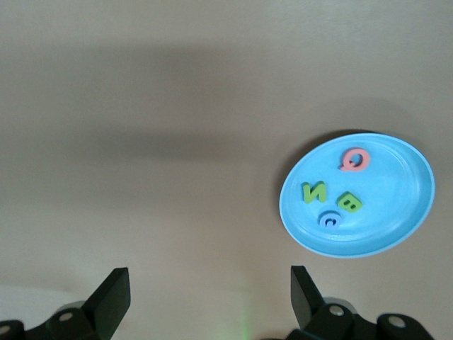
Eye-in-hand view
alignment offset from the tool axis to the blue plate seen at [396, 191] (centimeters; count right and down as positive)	(24.7, -0.6)
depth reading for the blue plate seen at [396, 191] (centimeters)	37.8
